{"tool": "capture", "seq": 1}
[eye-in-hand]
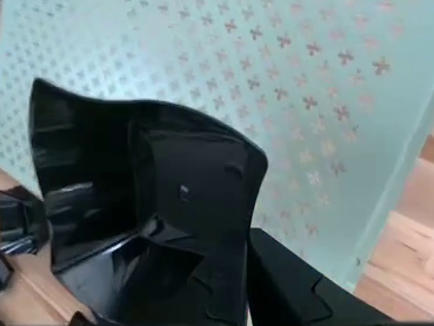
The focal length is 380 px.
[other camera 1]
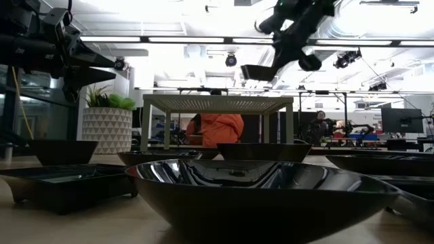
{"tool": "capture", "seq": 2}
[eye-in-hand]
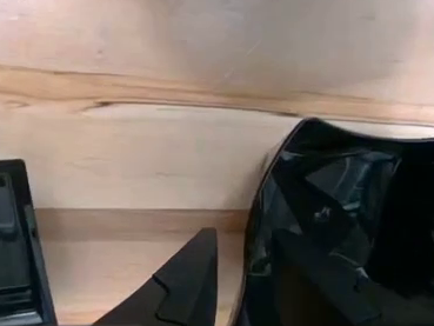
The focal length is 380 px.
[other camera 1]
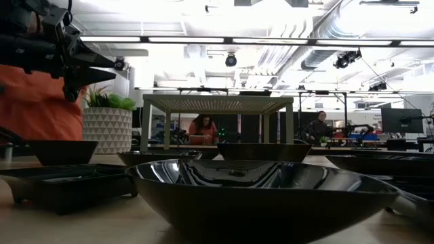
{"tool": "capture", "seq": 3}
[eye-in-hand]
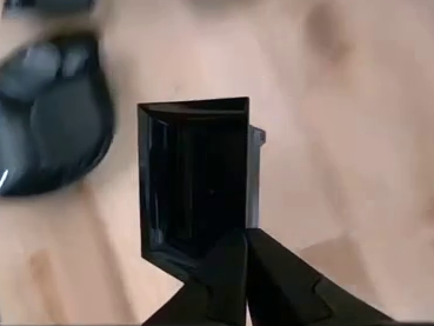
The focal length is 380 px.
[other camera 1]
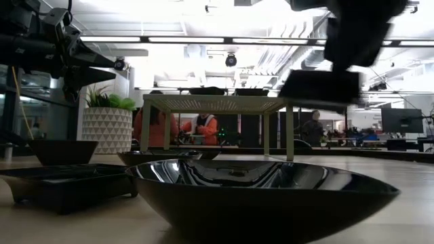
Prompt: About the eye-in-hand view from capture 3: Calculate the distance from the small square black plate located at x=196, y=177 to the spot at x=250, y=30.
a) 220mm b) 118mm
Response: b)

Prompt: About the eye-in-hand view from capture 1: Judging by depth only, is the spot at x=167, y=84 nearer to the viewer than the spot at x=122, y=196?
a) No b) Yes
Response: a)

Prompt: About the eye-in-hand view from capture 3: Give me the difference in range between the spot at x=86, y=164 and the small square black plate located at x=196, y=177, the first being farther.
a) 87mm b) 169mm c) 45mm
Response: a)

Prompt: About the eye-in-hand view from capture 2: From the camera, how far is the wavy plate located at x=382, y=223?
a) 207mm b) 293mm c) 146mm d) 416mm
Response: c)

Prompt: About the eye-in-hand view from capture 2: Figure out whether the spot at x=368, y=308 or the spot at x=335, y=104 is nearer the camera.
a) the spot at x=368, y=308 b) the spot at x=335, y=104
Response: a)

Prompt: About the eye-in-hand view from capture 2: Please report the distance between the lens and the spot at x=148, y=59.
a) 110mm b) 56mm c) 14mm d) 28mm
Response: a)

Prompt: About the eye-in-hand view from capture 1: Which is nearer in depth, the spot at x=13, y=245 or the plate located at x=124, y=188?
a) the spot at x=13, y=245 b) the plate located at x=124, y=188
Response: b)

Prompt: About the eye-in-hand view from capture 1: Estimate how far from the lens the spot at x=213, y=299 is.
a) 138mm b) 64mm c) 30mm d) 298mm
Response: b)

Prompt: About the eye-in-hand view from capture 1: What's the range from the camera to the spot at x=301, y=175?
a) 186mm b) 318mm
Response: a)

